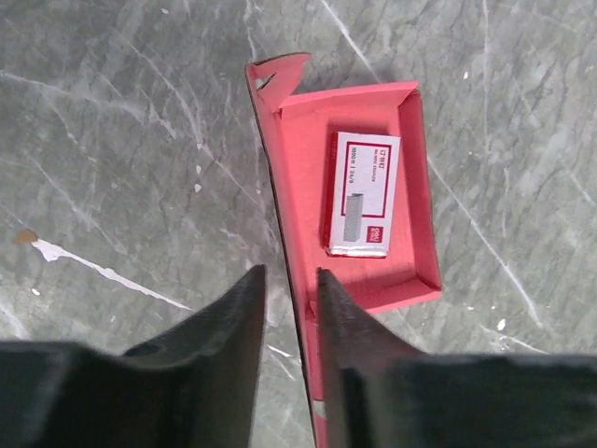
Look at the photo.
**Would it be wrong to say the part of the shallow red tray at <392, 282> is in the left half of the picture?**
Yes.

**Which image direction, right or left, takes a centred tool away from the shallow red tray at <392, 282>?**
Left.

